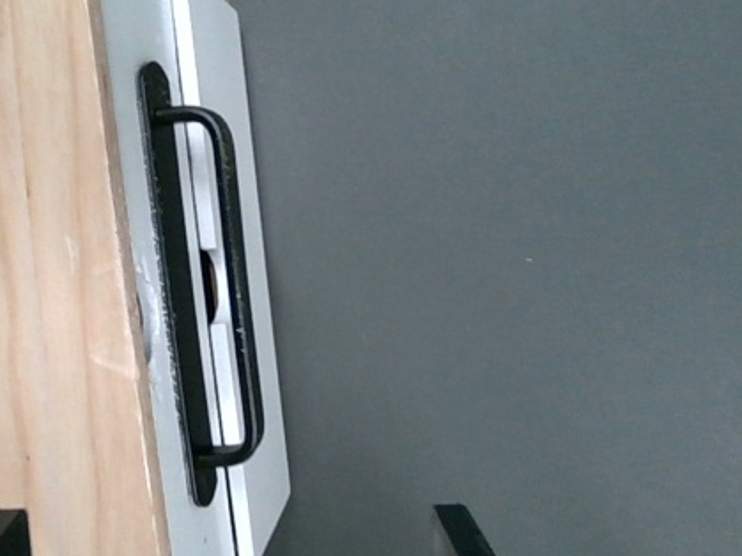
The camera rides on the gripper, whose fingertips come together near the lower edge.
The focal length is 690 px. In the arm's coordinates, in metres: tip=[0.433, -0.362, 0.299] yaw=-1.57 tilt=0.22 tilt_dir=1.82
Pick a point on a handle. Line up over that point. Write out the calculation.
Handle: pixel (162, 115)
Spot straight below the gripper: (358, 319)
Gap right in the image ≈ -0.068 m
Gap up in the image ≈ 0.120 m
Image right, in the arm's axes = (cos(yaw), sin(yaw)) = (cos(-1.57), sin(-1.57)) = (0.001, -1.000)
Image up, in the arm's axes = (-sin(yaw), cos(yaw)) = (1.000, 0.001)
Move = gap right × image right + gap up × image up = -0.068 × (0.001, -1.000) + 0.120 × (1.000, 0.001) = (0.120, 0.068) m
New position = tip + move = (0.433, -0.362) + (0.120, 0.068) = (0.553, -0.294) m
Distance to move = √(0.120² + 0.068²) = 0.138 m
Lined up to begin with (within 0.02 m)? 0.138 ≥ 0.02, so no
